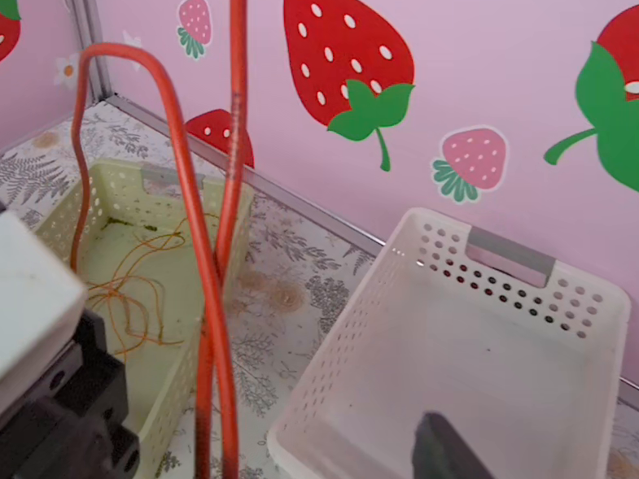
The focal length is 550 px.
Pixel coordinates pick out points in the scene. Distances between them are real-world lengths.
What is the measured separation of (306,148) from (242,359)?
0.27 meters

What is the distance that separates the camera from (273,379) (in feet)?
1.81

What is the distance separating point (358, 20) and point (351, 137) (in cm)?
13.7

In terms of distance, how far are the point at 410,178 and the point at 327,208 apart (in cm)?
14.4

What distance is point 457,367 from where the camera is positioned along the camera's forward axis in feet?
1.88

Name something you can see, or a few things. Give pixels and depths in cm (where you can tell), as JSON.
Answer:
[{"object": "red cable", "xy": [208, 338]}, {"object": "white perforated basket", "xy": [581, 306], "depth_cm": 56.2}, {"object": "yellow-green basket", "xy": [107, 185], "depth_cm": 65.0}]

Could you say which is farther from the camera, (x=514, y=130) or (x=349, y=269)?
(x=349, y=269)

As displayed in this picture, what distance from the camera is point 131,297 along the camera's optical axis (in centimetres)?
60.0

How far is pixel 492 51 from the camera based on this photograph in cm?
49.2

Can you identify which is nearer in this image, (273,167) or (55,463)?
(55,463)

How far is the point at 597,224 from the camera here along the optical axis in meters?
0.53

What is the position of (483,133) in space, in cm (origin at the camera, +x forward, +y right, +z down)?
(54.2, 15.7, -10.0)

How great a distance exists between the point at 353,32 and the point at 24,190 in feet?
1.60

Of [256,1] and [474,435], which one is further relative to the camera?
[256,1]

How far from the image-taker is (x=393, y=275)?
602 mm

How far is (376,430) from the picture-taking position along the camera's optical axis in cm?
52.5

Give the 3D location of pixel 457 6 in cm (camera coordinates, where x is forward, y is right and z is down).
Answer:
(48.7, 12.4, -20.0)

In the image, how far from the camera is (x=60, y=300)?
0.10 m
